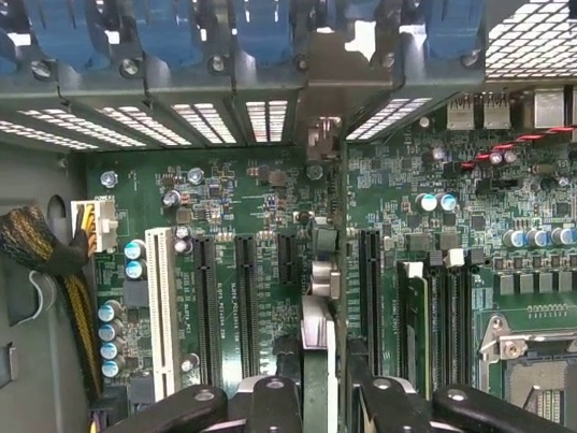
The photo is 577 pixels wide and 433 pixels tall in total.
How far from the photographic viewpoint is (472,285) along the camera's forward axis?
0.21 meters

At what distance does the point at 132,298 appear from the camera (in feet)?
0.67

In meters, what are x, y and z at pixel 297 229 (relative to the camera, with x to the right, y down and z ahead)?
(0.004, 0.006, 0.211)

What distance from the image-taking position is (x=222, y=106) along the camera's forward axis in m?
0.12

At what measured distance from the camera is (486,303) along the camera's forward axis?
0.22 meters

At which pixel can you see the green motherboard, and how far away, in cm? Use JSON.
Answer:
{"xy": [472, 203], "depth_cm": 21.4}

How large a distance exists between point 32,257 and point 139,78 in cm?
8.0

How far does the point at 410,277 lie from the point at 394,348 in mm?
43

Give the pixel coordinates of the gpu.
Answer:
(321,279)

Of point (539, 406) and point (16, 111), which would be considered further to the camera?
point (539, 406)

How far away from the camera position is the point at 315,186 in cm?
21.1

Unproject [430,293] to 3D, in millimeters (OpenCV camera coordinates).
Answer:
(72, 39, 211)

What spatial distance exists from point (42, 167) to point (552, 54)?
20.1 cm

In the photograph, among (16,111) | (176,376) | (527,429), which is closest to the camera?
(527,429)

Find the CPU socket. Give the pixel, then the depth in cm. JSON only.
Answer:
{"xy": [547, 369], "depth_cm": 21.7}

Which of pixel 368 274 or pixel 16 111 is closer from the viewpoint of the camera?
pixel 16 111

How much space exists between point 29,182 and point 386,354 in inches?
7.10

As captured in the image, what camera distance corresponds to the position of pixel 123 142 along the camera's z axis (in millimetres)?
181

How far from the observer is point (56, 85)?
10.0 cm

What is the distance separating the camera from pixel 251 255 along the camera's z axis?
20.9cm
